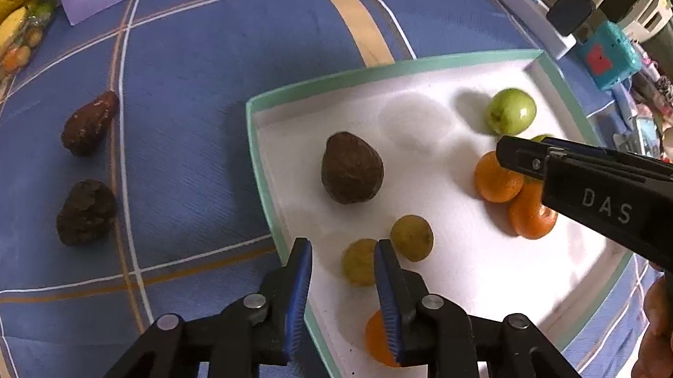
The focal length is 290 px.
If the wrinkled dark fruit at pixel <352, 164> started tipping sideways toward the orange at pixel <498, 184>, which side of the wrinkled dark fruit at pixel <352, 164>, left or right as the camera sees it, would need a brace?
right
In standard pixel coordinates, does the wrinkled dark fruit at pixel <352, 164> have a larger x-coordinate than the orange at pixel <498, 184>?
no
